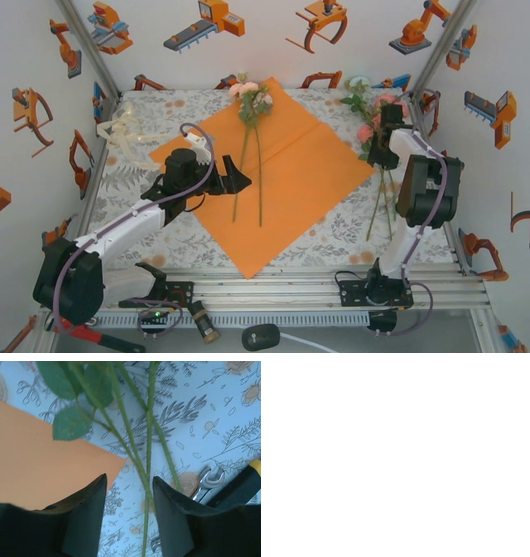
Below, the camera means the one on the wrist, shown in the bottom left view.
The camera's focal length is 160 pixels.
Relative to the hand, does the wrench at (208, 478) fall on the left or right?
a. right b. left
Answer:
a
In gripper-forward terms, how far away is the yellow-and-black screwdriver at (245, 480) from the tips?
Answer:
0.7 inches.
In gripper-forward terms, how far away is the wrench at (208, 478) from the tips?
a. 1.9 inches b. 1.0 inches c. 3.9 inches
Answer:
b
